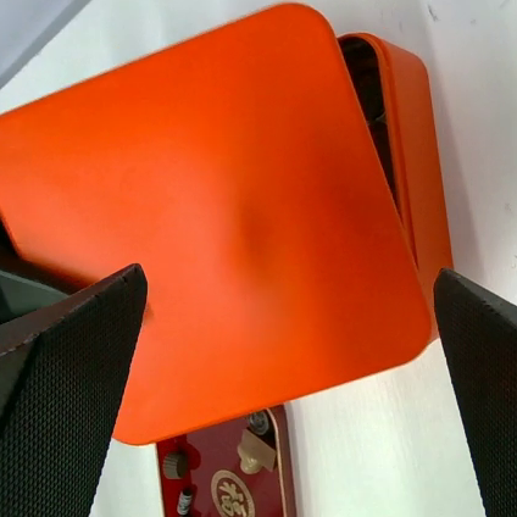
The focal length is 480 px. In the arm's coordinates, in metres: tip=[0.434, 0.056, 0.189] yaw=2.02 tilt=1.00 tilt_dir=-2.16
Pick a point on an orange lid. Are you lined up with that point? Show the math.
Orange lid: pixel (215, 162)
Where the gripper would land if it went straight down: (407, 254)
Error right in the picture ≈ -0.073 m
Error up in the picture ≈ 0.041 m
Picture right, in the arm's axes = (cos(yaw), sin(yaw)) = (cos(2.02), sin(2.02)) = (-0.434, 0.901)
Picture up, in the arm's axes = (-sin(yaw), cos(yaw)) = (-0.901, -0.434)
Move = error right · picture right + error up · picture up = -0.073 · (-0.434, 0.901) + 0.041 · (-0.901, -0.434) = (-0.005, -0.084) m
Target = tip + move = (0.434, 0.056) + (-0.005, -0.084) = (0.429, -0.028) m
Distance to move = √((-0.005)² + (-0.084)²) = 0.084 m
Lined up (within 0.02 m)? 0.084 ≥ 0.02, so no
